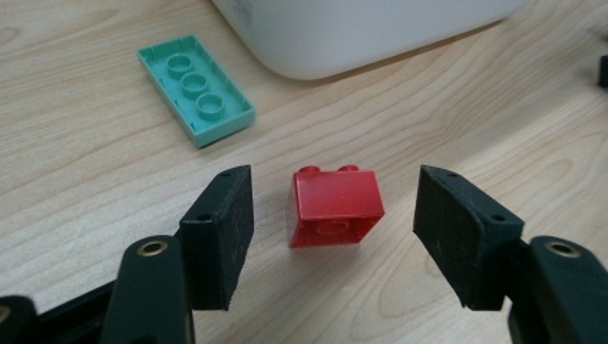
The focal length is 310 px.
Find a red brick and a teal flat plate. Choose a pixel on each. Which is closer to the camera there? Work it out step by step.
Red brick: at (333, 207), depth ~ 11.0 cm
Teal flat plate: at (195, 88), depth ~ 15.9 cm
Depths: 11.0 < 15.9
Answer: red brick
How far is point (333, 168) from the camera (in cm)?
15.6
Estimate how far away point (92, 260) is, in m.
0.117
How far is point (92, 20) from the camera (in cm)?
18.3
